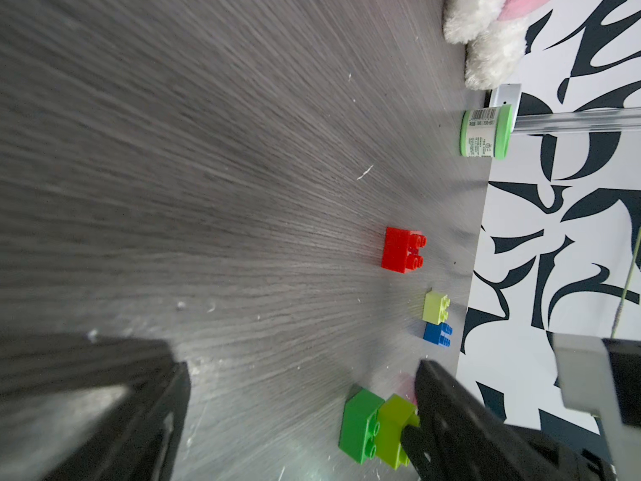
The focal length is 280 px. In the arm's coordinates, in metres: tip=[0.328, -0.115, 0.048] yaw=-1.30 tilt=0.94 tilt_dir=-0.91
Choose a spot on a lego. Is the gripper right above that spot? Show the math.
Lego: at (403, 261)
Going straight down, the gripper lands at: (233, 342)
Error right in the picture ≈ 0.149 m
Error up in the picture ≈ 0.001 m
Picture right, in the arm's axes = (cos(yaw), sin(yaw)) = (cos(-1.30), sin(-1.30)) = (0.267, -0.964)
Picture up, in the arm's axes = (-sin(yaw), cos(yaw)) = (0.964, 0.267)
Move = error right * picture right + error up * picture up = 0.149 * (0.267, -0.964) + 0.001 * (0.964, 0.267) = (0.041, -0.143) m
Goal = tip + move = (0.328, -0.115) + (0.041, -0.143) = (0.369, -0.258) m
Length of the move = sqrt(0.041^2 + (-0.143)^2) = 0.149 m
Lined up (within 0.02 m)? 0.149 >= 0.02, so no
